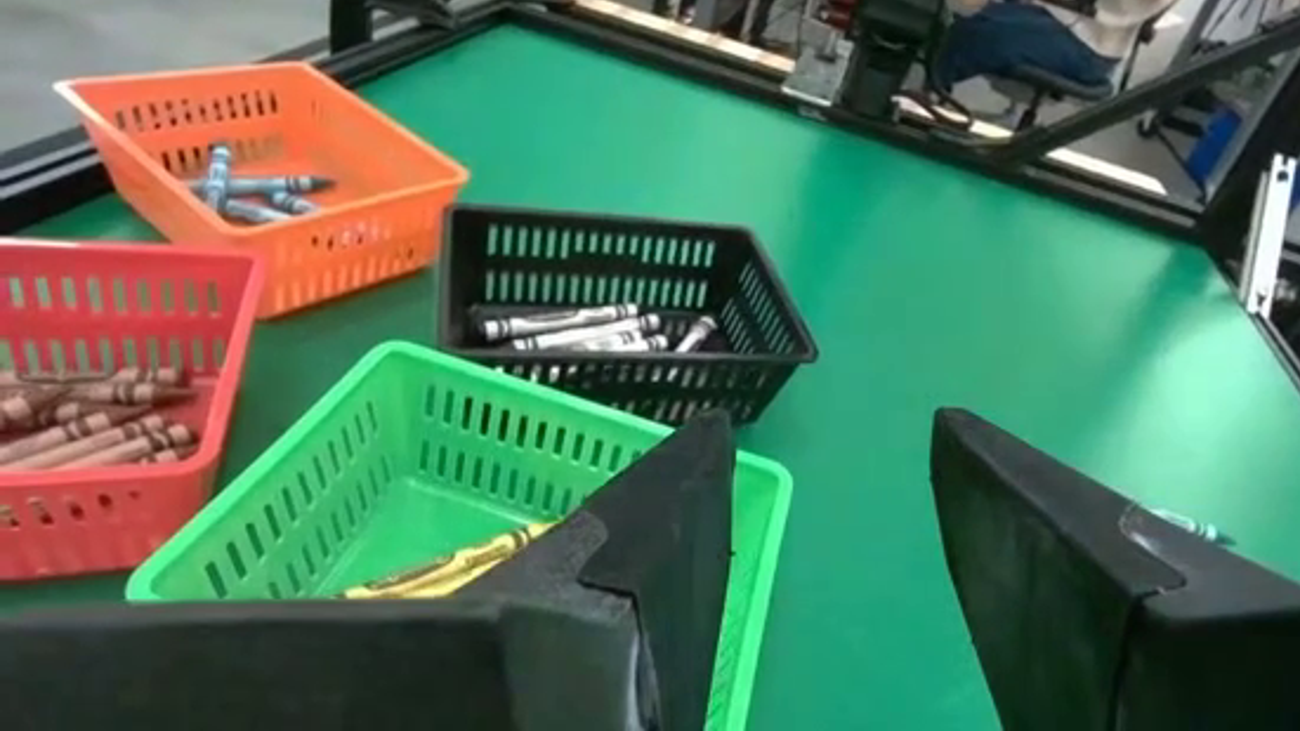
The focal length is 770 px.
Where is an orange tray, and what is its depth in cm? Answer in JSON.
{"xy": [296, 126], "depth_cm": 41.9}
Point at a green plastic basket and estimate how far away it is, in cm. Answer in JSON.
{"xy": [442, 451], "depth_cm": 28.2}
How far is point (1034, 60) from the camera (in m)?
2.500
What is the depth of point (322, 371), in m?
0.319
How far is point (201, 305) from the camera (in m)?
0.280
